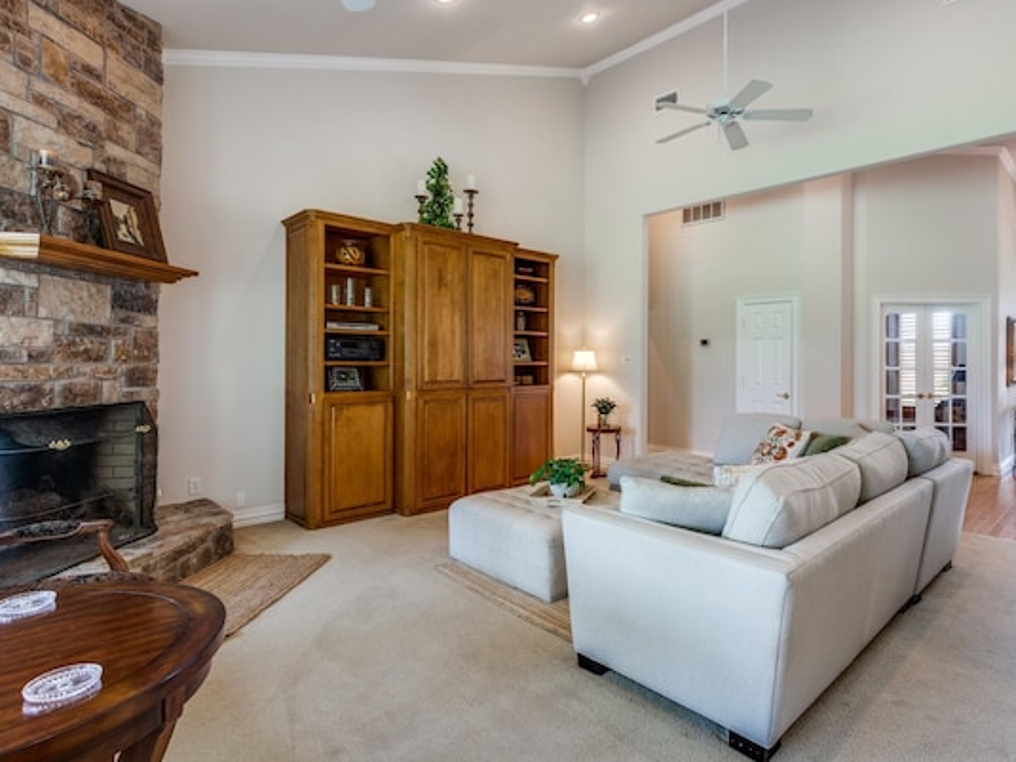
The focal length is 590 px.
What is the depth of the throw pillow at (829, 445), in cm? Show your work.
Opposite edges: (804, 449), (850, 439)
Real span ~ 29.6 cm
Apparent span = sqrt((850 - 804)**2 + (449 - 439)**2) = 47 px
Distance from the camera = focal length * real span / apparent span = 590 * 29.6 / 47 = 371.6 cm
